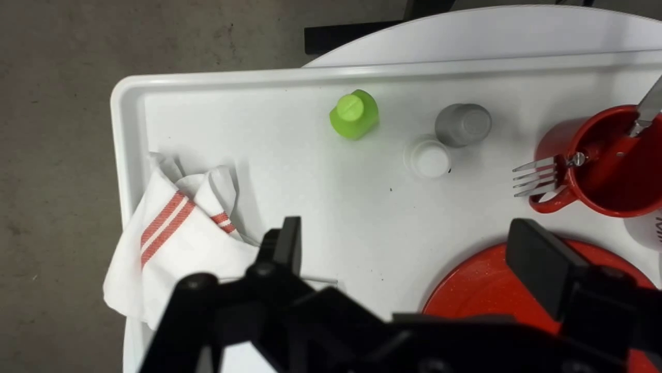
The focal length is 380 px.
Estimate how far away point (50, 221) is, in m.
1.31
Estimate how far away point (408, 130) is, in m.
0.40
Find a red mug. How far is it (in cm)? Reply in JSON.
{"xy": [626, 195], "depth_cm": 33.4}
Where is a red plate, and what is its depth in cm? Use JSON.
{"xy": [481, 289], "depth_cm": 39.8}
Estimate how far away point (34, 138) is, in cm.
130.1
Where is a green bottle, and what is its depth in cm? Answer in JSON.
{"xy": [355, 113], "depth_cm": 28.7}
